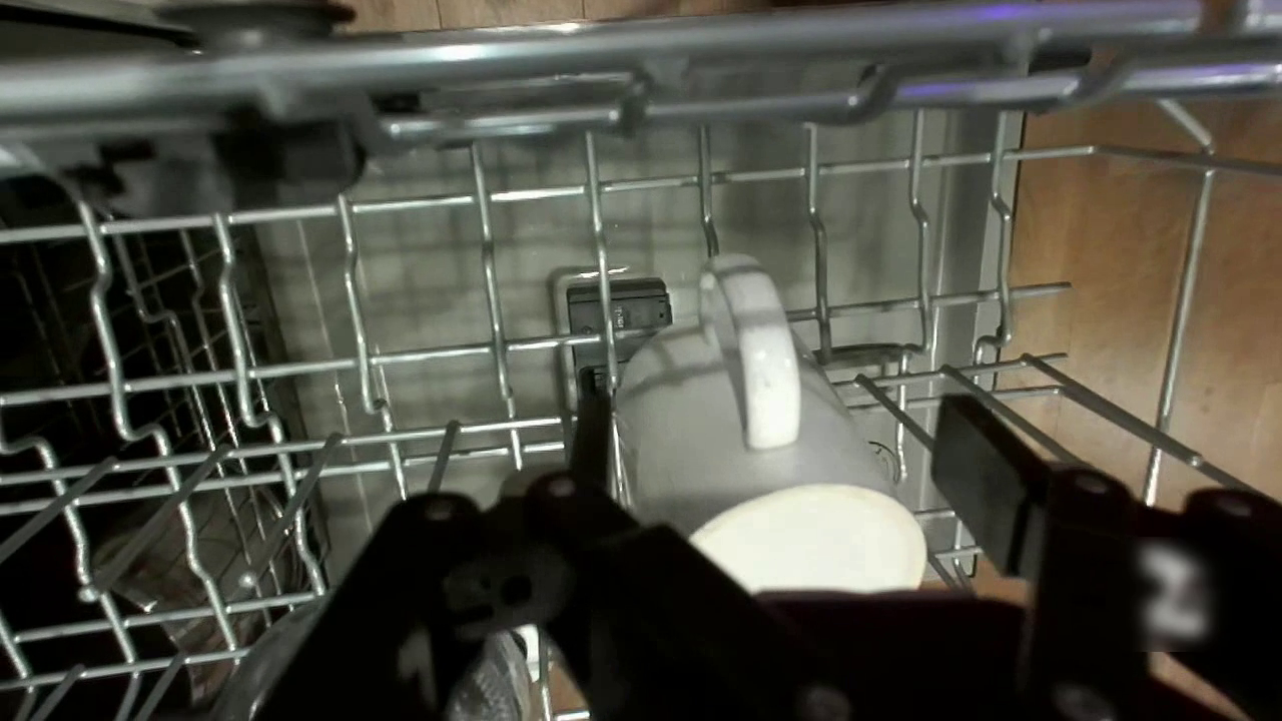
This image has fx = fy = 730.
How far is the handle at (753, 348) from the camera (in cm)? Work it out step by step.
Real size ≈ 5.9 cm
Opposite edges: (720, 256), (788, 444)
Apparent size = √((788 - 720)² + (444 - 256)²) = 200 px
Depth = focal length · real size / apparent size = 730 · 5.9 / 200 = 21.5 cm
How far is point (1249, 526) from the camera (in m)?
0.114
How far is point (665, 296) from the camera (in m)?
0.691
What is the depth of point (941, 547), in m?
0.346
